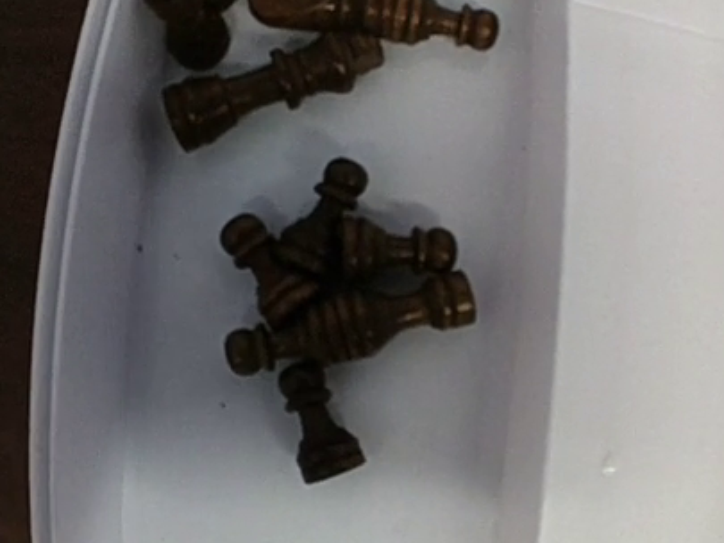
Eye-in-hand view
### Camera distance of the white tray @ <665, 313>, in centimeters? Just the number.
14.8

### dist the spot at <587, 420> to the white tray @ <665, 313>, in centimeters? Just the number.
3.7

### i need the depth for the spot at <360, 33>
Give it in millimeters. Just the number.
145

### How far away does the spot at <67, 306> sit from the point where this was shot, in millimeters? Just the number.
113

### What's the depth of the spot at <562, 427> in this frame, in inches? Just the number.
5.7

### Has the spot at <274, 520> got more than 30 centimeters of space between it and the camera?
no

